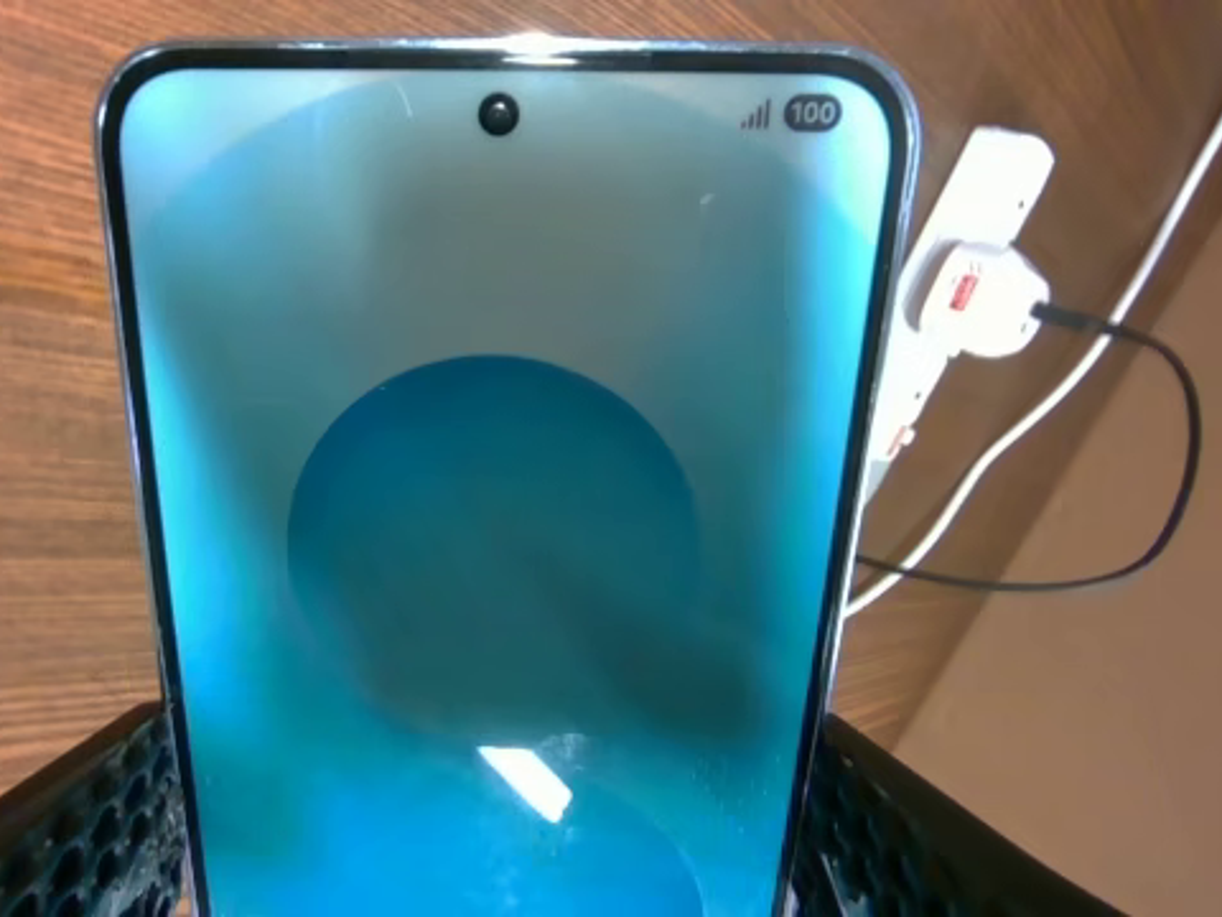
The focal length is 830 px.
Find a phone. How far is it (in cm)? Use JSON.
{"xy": [505, 258], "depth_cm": 7.4}
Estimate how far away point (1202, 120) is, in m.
0.554
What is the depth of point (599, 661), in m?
0.087
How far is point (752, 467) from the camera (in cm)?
8.0
